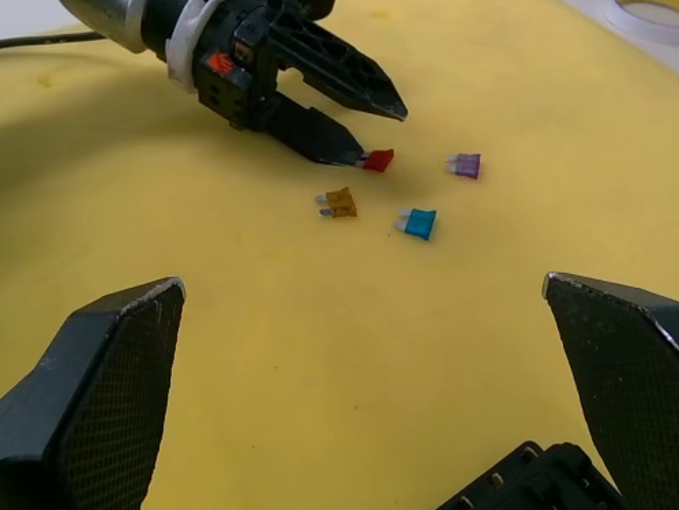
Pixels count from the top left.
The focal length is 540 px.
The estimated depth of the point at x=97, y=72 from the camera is 13.4 inches.
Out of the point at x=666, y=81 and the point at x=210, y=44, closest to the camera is the point at x=210, y=44.
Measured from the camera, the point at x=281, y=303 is 9.1 inches away.
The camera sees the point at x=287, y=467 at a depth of 7.2 inches.
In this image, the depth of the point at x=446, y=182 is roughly 11.6 inches.
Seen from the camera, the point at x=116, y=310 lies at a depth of 2.9 inches.
